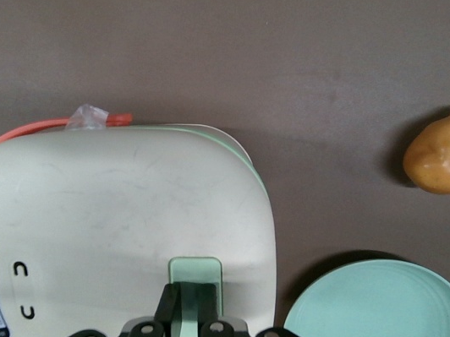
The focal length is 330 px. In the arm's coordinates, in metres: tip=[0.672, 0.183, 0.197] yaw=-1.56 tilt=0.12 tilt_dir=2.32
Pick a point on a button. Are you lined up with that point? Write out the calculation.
Button: pixel (194, 274)
Going straight down, the gripper lands at: (195, 288)
Error right in the picture: about -0.001 m
Error up in the picture: about 0.006 m
Picture right, in the arm's axes = (cos(yaw), sin(yaw)) = (cos(-1.56), sin(-1.56)) = (0.011, -1.000)
Picture up, in the arm's axes = (-sin(yaw), cos(yaw)) = (1.000, 0.011)
Move = error right * picture right + error up * picture up = -0.001 * (0.011, -1.000) + 0.006 * (1.000, 0.011) = (0.006, 0.001) m
Goal = tip + move = (0.672, 0.183) + (0.006, 0.001) = (0.678, 0.184) m
Distance to move = sqrt(0.006^2 + 0.001^2) = 0.006 m
Lined up (within 0.02 m)? 0.006 < 0.02, so yes
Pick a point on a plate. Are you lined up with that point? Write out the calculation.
Plate: pixel (380, 322)
Going straight down, the gripper lands at: (195, 288)
Error right in the picture: about 0.171 m
Error up in the picture: about -0.142 m
Picture right, in the arm's axes = (cos(yaw), sin(yaw)) = (cos(-1.56), sin(-1.56)) = (0.011, -1.000)
Picture up, in the arm's axes = (-sin(yaw), cos(yaw)) = (1.000, 0.011)
Move = error right * picture right + error up * picture up = 0.171 * (0.011, -1.000) + (-0.142) * (1.000, 0.011) = (-0.140, -0.173) m
Goal = tip + move = (0.672, 0.183) + (-0.140, -0.173) = (0.532, 0.010) m
Distance to move = sqrt((-0.140)^2 + (-0.173)^2) = 0.223 m
Lined up (within 0.02 m)? 0.223 >= 0.02, so no
